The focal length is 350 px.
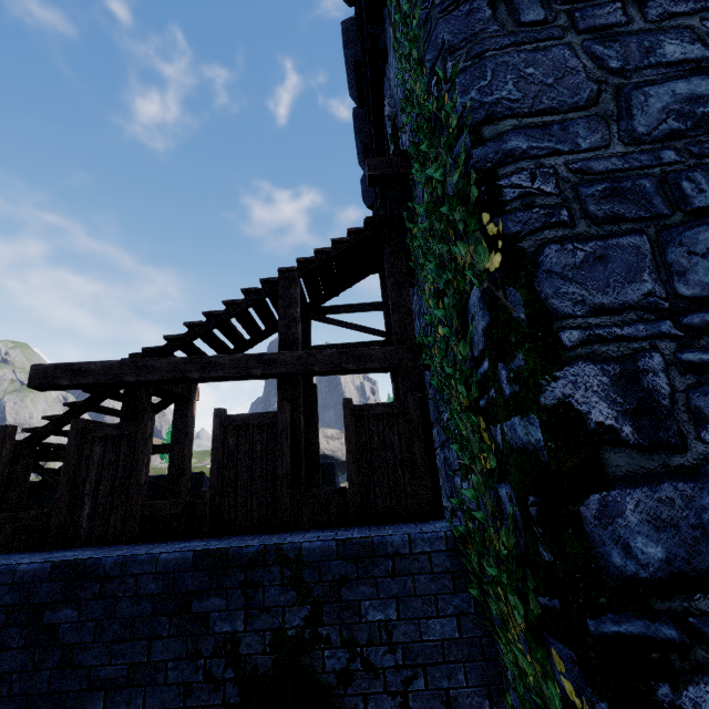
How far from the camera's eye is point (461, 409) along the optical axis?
137 inches

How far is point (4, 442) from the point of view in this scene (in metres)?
5.11

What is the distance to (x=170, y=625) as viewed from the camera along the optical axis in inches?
139

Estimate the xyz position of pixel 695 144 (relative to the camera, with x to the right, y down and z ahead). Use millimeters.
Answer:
(2355, -1452, 2451)

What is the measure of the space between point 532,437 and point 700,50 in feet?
10.8

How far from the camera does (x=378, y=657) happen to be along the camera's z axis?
3.38m

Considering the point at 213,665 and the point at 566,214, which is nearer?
the point at 566,214

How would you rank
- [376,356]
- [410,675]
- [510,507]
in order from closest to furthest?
[510,507] < [410,675] < [376,356]

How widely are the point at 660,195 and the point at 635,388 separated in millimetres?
1379

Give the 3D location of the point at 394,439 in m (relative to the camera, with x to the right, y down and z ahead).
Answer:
(0.57, 1.20, 5.00)

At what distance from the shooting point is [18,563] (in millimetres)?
3791

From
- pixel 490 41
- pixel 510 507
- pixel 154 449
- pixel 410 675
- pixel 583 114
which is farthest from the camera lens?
pixel 154 449

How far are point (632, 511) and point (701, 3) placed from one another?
4045 millimetres

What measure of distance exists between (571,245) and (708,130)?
4.49 feet

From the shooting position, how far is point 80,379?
5.52 m

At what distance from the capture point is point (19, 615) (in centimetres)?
359

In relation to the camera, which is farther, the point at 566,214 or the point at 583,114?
the point at 583,114

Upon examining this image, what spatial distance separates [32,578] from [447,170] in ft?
19.1

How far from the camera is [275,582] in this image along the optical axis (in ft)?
11.9

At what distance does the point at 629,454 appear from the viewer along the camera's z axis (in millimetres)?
1883

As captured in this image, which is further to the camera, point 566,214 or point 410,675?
point 410,675

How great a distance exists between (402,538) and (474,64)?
14.7 ft

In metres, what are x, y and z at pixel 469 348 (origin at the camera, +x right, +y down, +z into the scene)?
(0.94, -0.05, 2.90)
